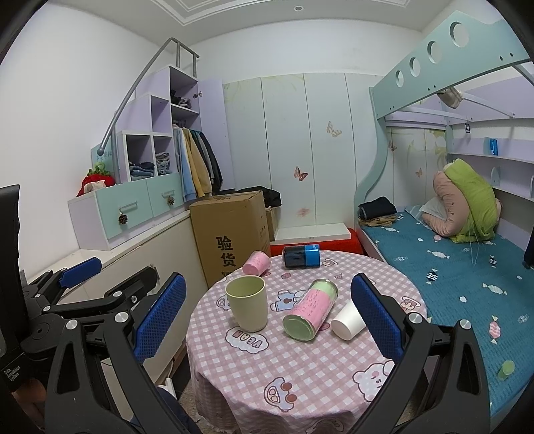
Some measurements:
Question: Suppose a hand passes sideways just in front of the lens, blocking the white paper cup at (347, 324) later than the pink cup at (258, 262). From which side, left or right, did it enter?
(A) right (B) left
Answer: (B) left

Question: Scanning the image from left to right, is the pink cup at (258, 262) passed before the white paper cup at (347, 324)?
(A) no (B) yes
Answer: (B) yes

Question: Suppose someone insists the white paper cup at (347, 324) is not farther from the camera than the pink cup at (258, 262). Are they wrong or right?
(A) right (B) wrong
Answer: (A) right

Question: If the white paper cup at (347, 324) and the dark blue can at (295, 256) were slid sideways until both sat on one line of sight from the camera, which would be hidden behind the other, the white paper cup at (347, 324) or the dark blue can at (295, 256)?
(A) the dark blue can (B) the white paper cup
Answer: (A) the dark blue can

